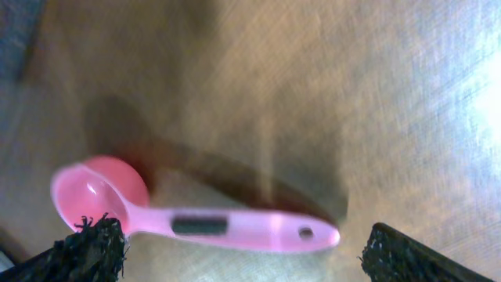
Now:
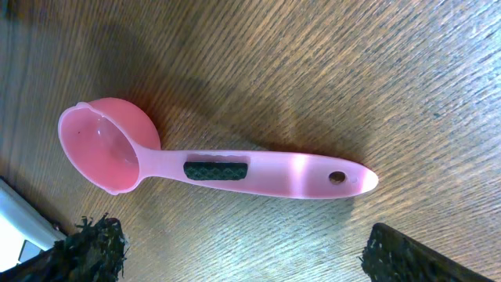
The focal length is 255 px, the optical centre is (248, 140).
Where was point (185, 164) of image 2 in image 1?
[173, 221]
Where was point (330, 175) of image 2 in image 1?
[300, 232]
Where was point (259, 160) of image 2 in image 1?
[238, 219]
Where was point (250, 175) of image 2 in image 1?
[231, 232]
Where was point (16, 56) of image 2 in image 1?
[14, 112]
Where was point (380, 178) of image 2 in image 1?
[341, 235]
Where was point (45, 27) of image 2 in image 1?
[47, 92]
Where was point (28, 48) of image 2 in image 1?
[28, 106]
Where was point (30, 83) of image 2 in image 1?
[24, 136]
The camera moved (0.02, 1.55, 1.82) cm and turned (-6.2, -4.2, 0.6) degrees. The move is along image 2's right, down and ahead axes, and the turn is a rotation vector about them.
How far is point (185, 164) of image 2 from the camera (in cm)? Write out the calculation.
Same point in image 1: (173, 221)
Lens distortion: small
Corrected for the turn = (173, 221) rotated by (6.2, 4.2, -0.6) degrees = (195, 191)
Disparity in y = 191 − 164 = 27 px
Pixels from centre = 191 − 140 = 51 px
Depth = (focal length × move down − pixels from centre × move ahead) / disparity = (255 × 1.55 − 51 × 1.82) / 27 = (395.25 − 92.82) / 27 = 302.43 / 27 = 11.2 cm
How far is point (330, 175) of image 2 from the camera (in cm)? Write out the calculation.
Same point in image 1: (300, 232)
Lens distortion: small
Corrected for the turn = (300, 232) rotated by (6.2, 4.2, -0.6) degrees = (319, 203)
Disparity in y = 203 − 175 = 28 px
Pixels from centre = 203 − 140 = 63 px
Depth = (focal length × move down − pixels from centre × move ahead) / disparity = (255 × 1.55 − 63 × 1.82) / 28 = (395.25 − 114.66) / 28 = 280.59 / 28 = 10.0 cm
